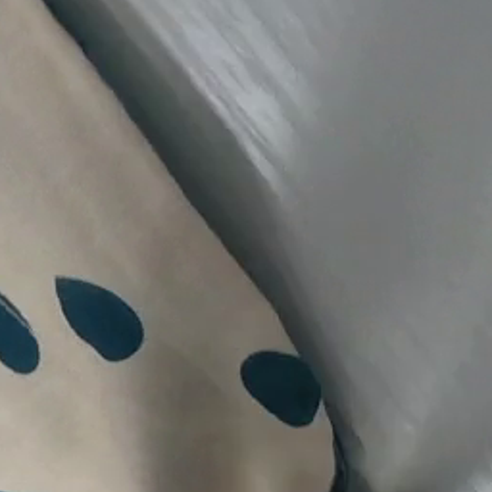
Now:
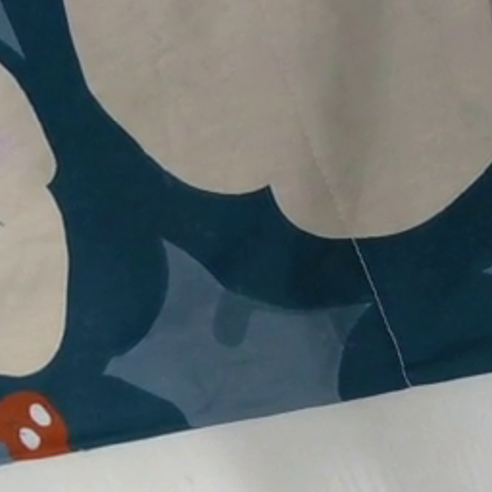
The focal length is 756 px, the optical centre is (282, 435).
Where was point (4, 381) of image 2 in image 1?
out of view
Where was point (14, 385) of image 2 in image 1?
out of view
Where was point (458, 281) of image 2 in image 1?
out of view
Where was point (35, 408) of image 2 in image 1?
out of view
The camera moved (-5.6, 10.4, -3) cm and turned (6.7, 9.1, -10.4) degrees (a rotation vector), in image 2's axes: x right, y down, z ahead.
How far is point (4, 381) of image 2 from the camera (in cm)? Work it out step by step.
Match in image 1: out of view, so can't triangulate
Estimated depth ≈ 27.9 cm
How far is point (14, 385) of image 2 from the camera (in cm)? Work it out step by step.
Match in image 1: out of view, so can't triangulate
Estimated depth ≈ 27.8 cm
